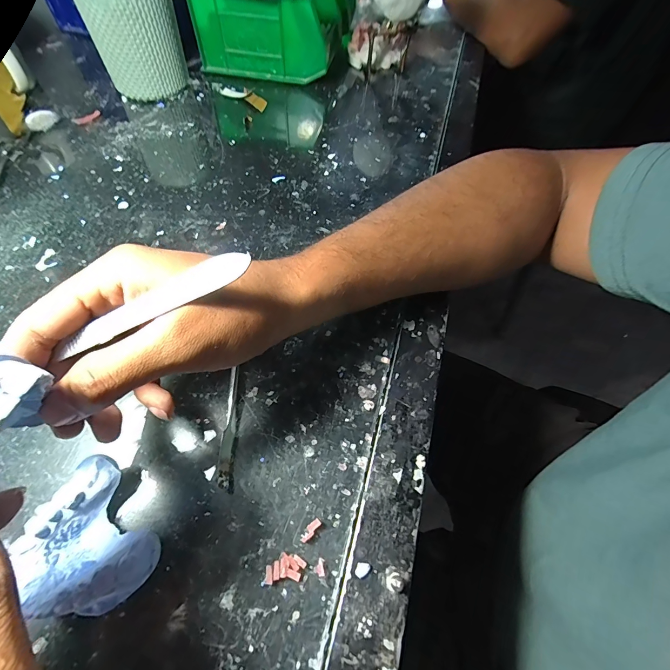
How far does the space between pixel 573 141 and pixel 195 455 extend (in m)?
0.971

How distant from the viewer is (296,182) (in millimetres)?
334

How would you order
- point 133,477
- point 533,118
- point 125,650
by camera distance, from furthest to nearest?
point 533,118 > point 133,477 > point 125,650

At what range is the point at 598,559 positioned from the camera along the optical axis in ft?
0.848

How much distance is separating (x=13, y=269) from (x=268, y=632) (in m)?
0.315

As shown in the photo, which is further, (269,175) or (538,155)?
(269,175)

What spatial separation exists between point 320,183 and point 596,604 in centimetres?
38.6

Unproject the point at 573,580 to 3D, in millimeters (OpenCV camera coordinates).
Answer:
(171, 176, 269)

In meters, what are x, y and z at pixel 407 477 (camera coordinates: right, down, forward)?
(0.042, 0.083, 0.210)

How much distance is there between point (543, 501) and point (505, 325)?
0.898 meters

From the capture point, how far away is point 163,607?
0.562 feet

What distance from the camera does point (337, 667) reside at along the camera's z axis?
0.552 feet

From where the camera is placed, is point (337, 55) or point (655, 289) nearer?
point (655, 289)

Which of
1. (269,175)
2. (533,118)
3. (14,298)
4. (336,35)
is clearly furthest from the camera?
(533,118)

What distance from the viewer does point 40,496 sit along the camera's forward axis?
192 mm

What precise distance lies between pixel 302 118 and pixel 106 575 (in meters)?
0.507

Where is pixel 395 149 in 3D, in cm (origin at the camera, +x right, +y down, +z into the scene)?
(6.4, -20.0, 36.6)

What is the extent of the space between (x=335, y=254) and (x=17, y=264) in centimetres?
26.9

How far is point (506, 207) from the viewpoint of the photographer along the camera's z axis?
0.776 feet

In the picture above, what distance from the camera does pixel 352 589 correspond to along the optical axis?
18.3 centimetres

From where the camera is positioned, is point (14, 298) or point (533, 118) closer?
point (14, 298)

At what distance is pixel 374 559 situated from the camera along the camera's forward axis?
0.190 m

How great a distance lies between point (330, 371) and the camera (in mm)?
239
